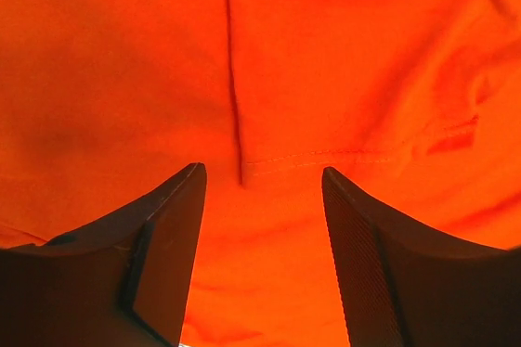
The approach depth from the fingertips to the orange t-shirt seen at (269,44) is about five centimetres.
